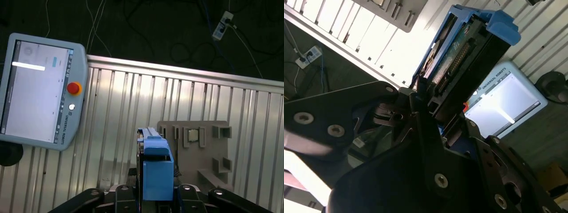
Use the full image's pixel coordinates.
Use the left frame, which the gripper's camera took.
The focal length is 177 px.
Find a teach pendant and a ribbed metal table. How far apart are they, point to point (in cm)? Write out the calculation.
Teach pendant: pixel (39, 93), depth ≈ 47.9 cm
Ribbed metal table: pixel (116, 116), depth ≈ 51.6 cm
Gap across the image ≈ 21.4 cm
Depth gap = 51.6 − 47.9 = 3.7 cm
Distance = √(gap across the image² + depth gap²) = √(21.4² + 3.7²) = 21.7 cm
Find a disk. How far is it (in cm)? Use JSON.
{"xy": [154, 165], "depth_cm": 11.4}
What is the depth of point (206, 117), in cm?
52.3
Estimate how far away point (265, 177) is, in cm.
52.6
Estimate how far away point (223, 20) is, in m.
1.373
